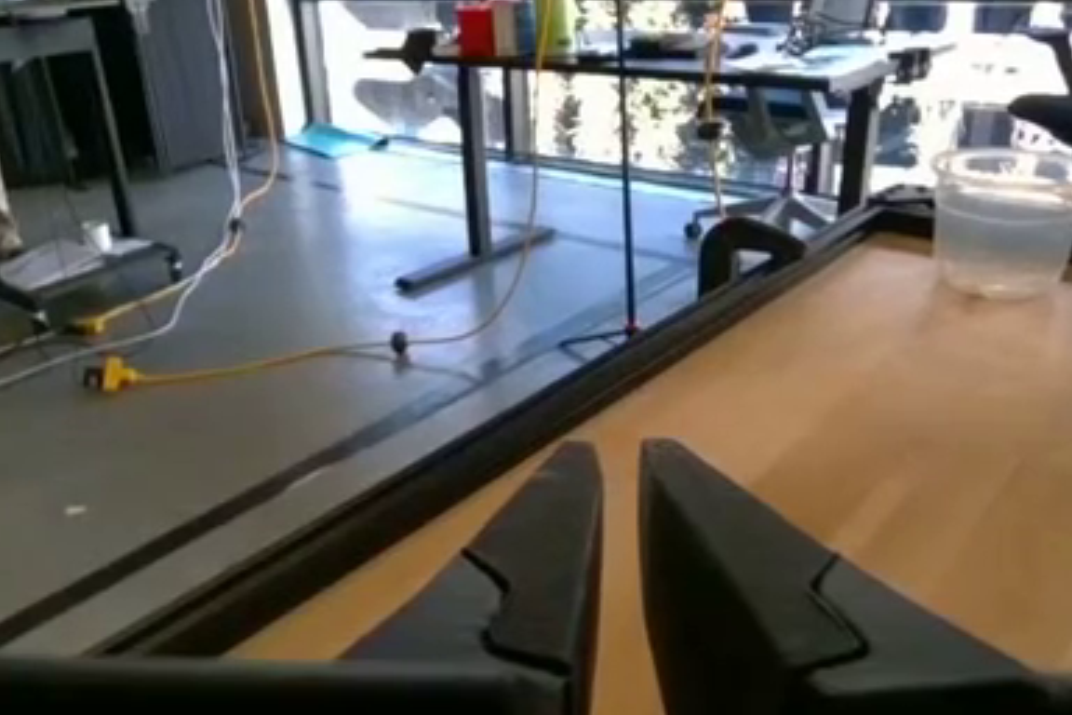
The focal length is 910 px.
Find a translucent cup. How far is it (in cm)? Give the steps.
Position in the image: (1009, 191)
Edge pixels: (1016, 152), (1016, 297)
Apparent size = 297 - 152 = 145 px
Physical size ≈ 10.5 cm
Depth = focal length * physical size / apparent size = 910 * 10.5 / 145 = 65.9 cm
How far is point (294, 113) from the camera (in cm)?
477.4
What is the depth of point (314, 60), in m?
4.738
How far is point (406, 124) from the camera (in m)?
4.506
